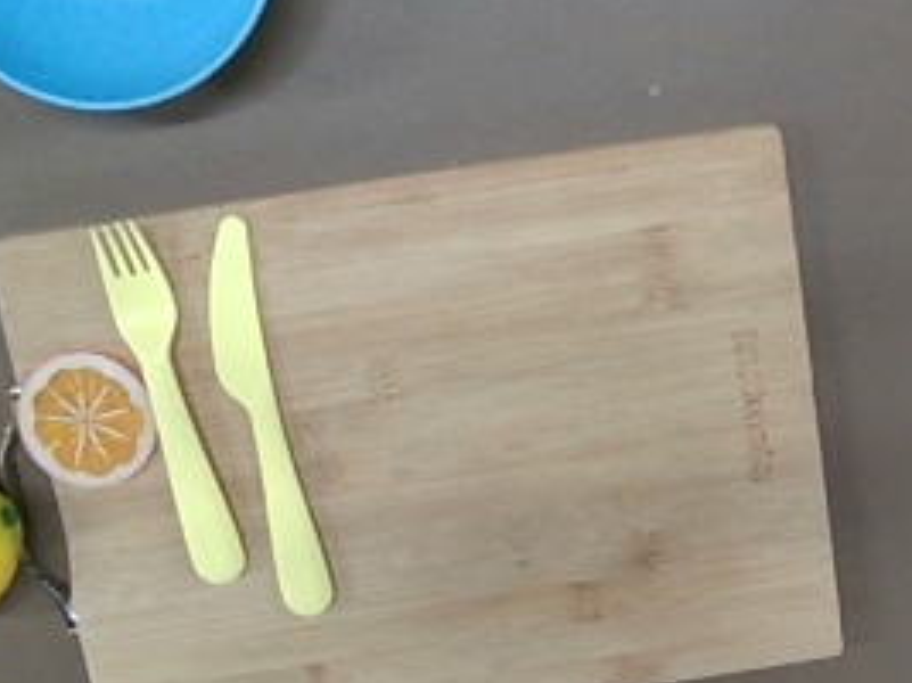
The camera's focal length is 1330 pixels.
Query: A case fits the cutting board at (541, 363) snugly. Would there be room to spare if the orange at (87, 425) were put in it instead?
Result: yes
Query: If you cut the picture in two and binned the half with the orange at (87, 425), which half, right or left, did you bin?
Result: left
